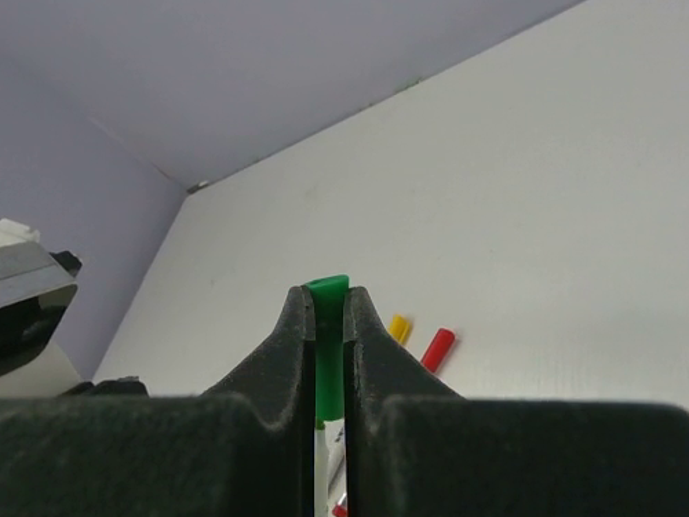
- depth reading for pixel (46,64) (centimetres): 79.8
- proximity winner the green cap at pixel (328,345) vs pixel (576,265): green cap at pixel (328,345)
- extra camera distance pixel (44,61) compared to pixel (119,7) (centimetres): 12.1
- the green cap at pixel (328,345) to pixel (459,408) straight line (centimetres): 8.8
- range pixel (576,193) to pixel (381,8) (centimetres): 33.4
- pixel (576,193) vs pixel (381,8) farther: pixel (381,8)
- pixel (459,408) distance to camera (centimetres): 3.5
